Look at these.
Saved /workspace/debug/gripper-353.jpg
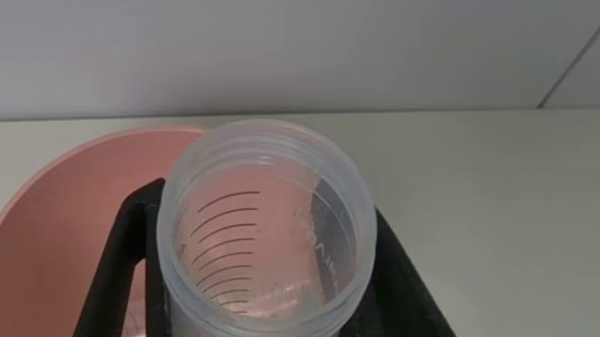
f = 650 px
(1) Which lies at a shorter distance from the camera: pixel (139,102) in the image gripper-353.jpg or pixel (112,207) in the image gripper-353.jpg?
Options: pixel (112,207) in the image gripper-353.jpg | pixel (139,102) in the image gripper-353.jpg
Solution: pixel (112,207) in the image gripper-353.jpg
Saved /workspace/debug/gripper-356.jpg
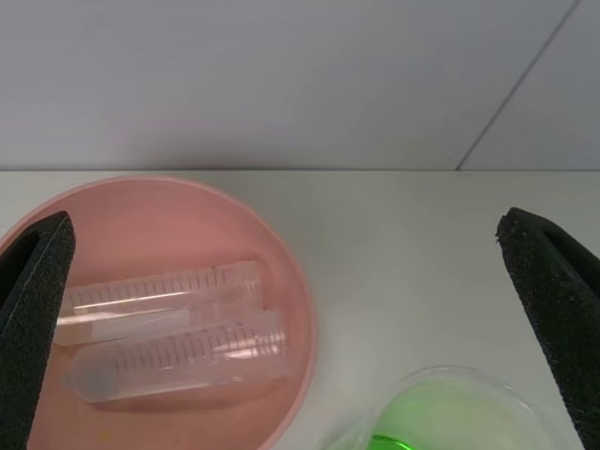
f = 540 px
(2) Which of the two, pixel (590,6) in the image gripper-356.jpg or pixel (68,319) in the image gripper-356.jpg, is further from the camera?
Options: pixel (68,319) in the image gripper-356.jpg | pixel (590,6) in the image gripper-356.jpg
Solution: pixel (590,6) in the image gripper-356.jpg
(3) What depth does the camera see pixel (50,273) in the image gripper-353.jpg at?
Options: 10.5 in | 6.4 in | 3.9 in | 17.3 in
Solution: 10.5 in
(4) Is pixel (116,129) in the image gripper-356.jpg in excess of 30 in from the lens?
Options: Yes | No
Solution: No
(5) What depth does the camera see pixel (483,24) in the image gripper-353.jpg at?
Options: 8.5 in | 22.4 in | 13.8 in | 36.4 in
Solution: 13.8 in
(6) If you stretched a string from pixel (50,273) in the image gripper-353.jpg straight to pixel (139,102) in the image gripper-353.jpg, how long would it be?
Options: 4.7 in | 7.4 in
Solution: 4.7 in
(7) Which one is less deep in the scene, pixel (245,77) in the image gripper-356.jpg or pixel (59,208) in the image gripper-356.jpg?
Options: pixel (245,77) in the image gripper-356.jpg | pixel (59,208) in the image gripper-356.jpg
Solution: pixel (59,208) in the image gripper-356.jpg
